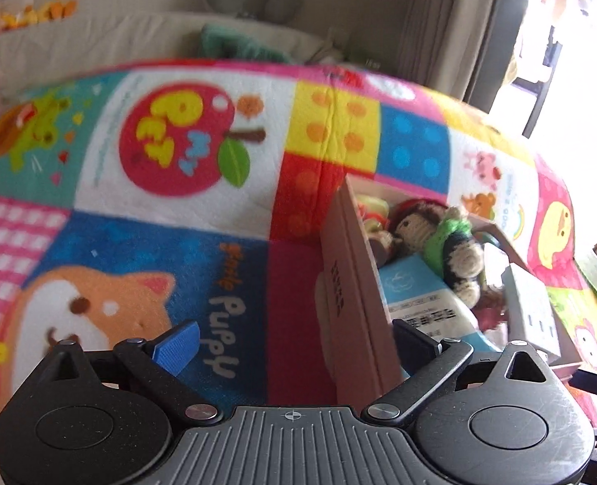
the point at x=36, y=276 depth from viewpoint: 17.4 centimeters
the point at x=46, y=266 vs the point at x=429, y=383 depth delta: 11.5 centimeters
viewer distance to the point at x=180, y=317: 19.3 centimeters
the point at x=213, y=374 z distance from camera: 16.8 centimeters
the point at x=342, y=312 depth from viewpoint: 19.7 centimeters
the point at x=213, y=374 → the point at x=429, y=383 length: 13.7 centimeters
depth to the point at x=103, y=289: 18.8 centimeters
